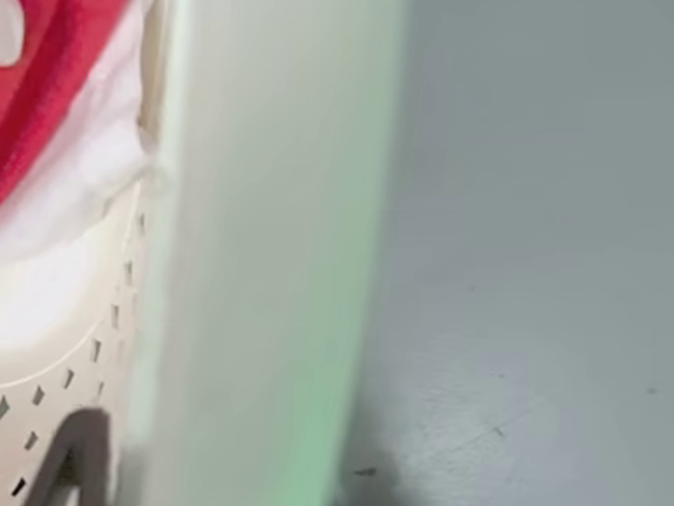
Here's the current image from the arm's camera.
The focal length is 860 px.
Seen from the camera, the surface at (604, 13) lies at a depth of 432 mm.
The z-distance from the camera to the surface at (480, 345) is 468 mm.
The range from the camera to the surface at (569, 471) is 490 mm.
